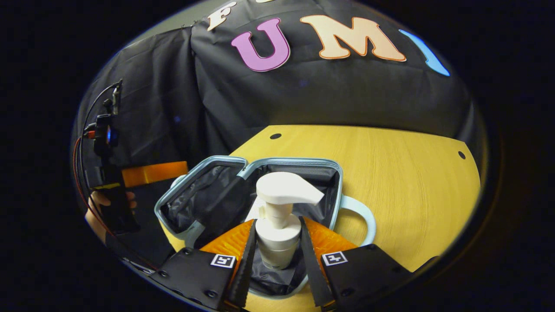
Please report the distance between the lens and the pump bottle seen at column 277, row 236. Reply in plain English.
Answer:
In camera coordinates, the pump bottle seen at column 277, row 236 has a depth of 11 cm.
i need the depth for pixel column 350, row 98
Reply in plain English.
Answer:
In camera coordinates, pixel column 350, row 98 has a depth of 44 cm.
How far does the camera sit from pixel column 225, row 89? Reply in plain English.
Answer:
From the viewpoint of this photo, pixel column 225, row 89 is 67 cm away.
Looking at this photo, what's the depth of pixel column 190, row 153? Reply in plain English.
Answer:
From the lens, pixel column 190, row 153 is about 76 cm away.
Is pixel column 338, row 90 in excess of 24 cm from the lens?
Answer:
yes
